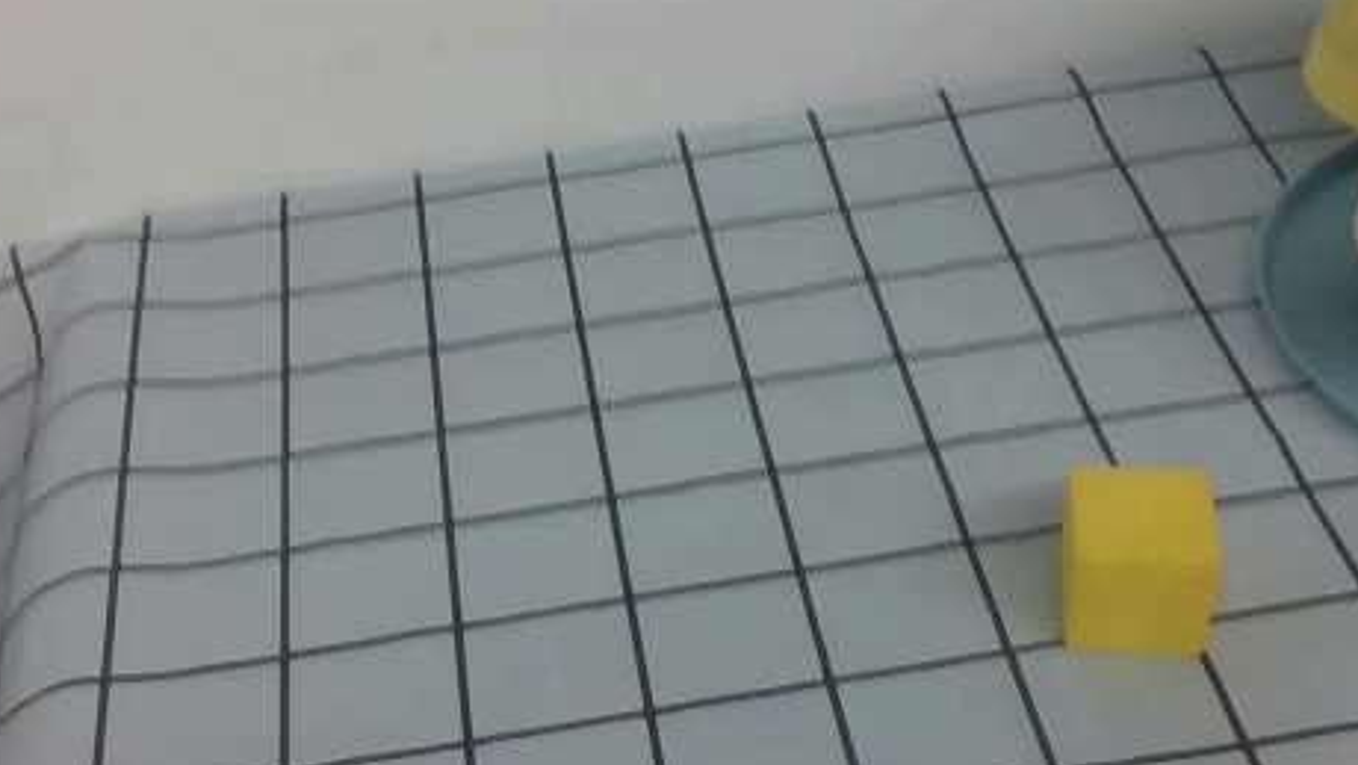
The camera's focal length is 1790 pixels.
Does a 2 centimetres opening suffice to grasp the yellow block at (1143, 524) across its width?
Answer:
no
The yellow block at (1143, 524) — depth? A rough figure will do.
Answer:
Depth: 48 centimetres.
